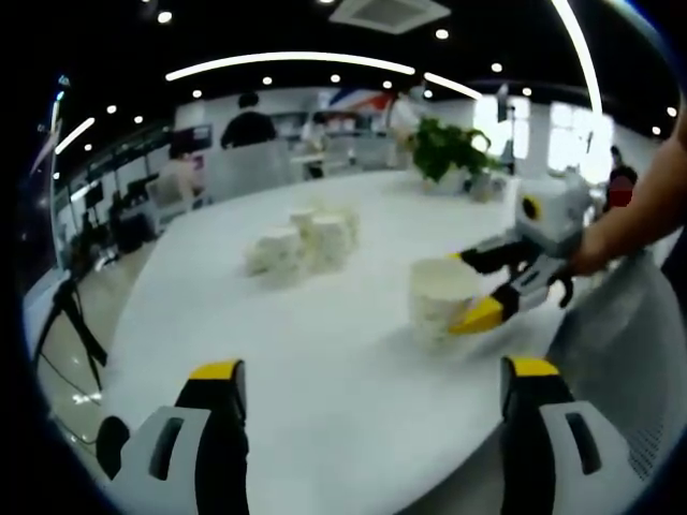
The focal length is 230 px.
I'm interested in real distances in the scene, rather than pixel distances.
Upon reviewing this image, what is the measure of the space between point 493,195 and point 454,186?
0.512ft

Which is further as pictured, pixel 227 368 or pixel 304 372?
pixel 304 372

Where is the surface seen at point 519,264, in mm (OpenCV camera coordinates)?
(178, 1, 225)

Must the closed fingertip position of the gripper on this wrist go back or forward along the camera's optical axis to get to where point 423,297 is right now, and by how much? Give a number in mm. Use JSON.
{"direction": "forward", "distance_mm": 67}

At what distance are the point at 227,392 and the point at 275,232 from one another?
27.1 cm

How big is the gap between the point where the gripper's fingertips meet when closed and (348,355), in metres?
0.11

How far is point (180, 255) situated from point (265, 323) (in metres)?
0.40

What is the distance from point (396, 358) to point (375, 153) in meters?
3.19

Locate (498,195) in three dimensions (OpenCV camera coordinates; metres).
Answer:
(0.505, -0.261, 0.746)

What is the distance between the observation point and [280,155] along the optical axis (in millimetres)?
1022

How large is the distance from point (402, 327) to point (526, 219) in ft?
0.61

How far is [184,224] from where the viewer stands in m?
0.68

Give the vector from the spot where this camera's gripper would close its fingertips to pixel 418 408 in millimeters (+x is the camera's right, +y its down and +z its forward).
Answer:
(48, 78, 46)

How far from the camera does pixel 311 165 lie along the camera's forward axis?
268.2 cm

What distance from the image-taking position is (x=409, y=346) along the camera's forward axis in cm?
23.5

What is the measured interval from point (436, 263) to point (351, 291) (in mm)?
140

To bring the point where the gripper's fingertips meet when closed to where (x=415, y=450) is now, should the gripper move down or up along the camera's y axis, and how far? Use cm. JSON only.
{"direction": "down", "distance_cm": 9.9}

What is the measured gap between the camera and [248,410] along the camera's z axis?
162mm

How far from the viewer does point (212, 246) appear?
47.9 centimetres

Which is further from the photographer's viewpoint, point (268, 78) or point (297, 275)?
point (268, 78)

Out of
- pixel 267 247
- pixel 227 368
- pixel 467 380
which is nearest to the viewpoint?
pixel 227 368

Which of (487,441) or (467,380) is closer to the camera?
(487,441)

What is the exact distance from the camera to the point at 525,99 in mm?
3237

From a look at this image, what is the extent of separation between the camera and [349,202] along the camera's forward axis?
0.73 meters

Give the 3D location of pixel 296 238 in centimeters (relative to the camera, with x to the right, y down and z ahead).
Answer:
(-9.9, -3.6, 31.2)

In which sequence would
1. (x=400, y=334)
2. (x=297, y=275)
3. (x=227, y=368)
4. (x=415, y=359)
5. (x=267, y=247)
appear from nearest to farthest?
(x=227, y=368) < (x=415, y=359) < (x=400, y=334) < (x=267, y=247) < (x=297, y=275)

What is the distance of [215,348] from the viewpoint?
223 mm
